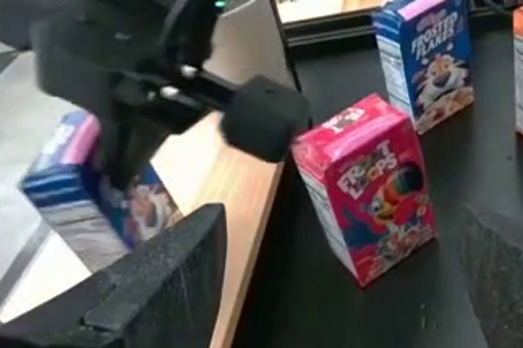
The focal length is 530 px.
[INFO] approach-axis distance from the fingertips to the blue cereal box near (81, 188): 18.3 centimetres
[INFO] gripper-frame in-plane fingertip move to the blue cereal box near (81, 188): 13.8 centimetres to the left and 8.1 centimetres down
